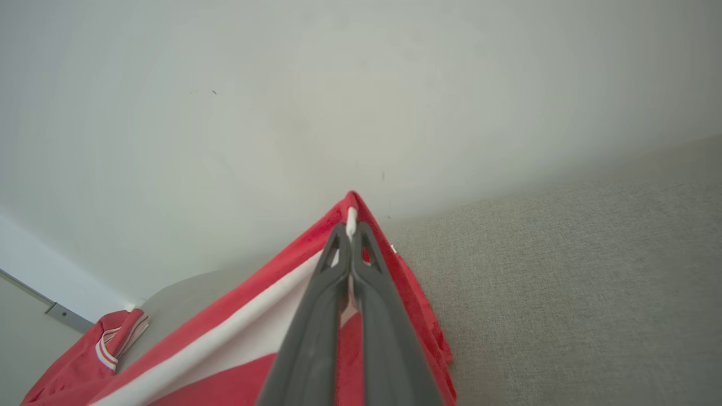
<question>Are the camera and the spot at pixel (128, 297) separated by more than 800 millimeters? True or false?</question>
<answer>true</answer>
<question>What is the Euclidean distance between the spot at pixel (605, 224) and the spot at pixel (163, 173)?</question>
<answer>about 715 millimeters</answer>
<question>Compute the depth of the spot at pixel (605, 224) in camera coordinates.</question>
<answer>about 227 millimeters</answer>
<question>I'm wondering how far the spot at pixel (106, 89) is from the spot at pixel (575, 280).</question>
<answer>about 732 millimeters</answer>
